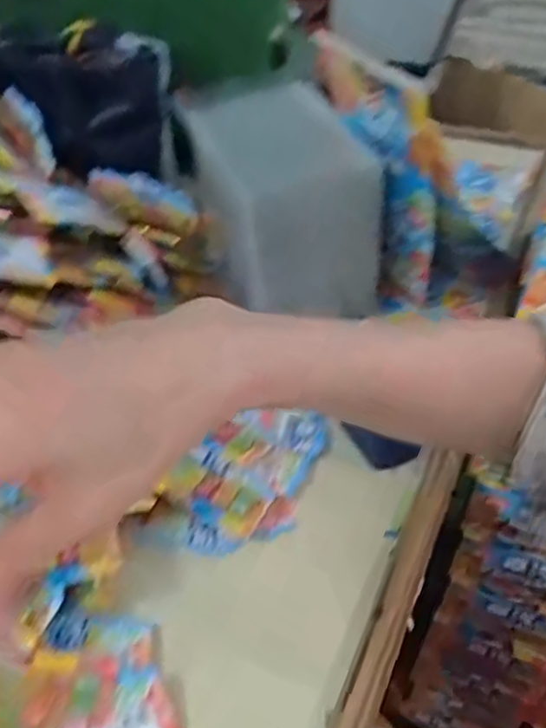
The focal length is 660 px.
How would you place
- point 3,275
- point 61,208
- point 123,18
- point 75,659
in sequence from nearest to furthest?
1. point 75,659
2. point 3,275
3. point 61,208
4. point 123,18

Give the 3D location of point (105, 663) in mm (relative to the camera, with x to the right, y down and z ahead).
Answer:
(-126, 224, 484)

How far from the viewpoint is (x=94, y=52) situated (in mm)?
872

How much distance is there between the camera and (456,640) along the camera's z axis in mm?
822

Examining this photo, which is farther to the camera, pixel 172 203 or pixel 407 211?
pixel 172 203

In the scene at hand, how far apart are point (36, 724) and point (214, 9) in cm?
81.7

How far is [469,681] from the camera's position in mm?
858

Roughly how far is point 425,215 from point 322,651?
0.454 m

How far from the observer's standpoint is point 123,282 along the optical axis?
695mm

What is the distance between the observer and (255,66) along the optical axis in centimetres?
91.1

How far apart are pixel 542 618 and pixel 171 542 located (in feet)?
1.455

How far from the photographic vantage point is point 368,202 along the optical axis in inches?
28.34

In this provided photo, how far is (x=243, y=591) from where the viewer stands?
2.035 feet

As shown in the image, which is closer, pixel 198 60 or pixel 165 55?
pixel 165 55

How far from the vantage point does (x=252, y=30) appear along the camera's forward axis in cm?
89.9

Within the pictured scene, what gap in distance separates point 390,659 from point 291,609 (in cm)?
14.3

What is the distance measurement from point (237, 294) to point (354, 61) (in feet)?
0.966

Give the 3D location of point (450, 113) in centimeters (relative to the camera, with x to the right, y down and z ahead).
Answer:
(35.1, -49.6, 133.2)

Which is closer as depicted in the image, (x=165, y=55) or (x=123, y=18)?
(x=165, y=55)

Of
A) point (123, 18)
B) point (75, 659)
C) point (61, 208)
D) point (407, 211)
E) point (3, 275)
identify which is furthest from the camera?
point (123, 18)

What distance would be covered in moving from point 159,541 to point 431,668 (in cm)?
49.3

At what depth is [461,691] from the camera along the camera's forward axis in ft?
2.913

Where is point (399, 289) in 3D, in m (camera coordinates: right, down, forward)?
(0.154, -0.090, 0.810)
